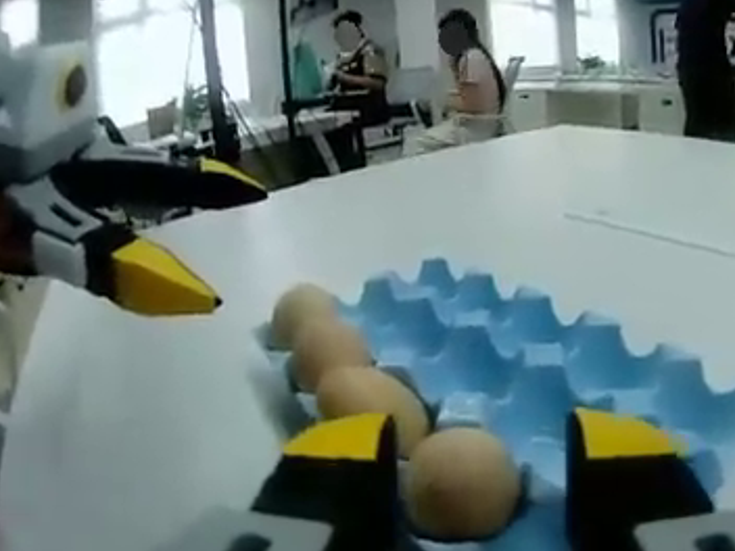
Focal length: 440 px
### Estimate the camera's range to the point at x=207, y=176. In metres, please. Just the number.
0.263

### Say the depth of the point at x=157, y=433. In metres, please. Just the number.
0.227

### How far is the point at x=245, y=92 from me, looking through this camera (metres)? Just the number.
4.188

